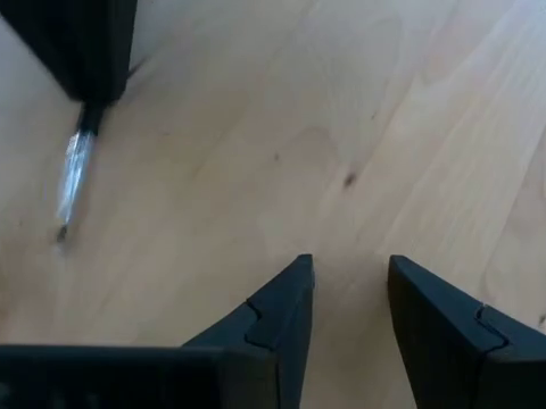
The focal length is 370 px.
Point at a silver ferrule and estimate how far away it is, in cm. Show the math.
Position in the image: (80, 147)
Endpoints: (61, 224), (83, 131)
Apparent span = √((83 − 61)² + (224 − 131)²) = 96 px
Real span ≈ 2.8 cm
Distance from the camera = focal length × real span ÷ apparent span = 370 × 2.8 ÷ 96 = 10.8 cm
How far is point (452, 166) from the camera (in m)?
0.109
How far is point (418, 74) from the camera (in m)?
0.118
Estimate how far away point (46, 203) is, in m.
0.103
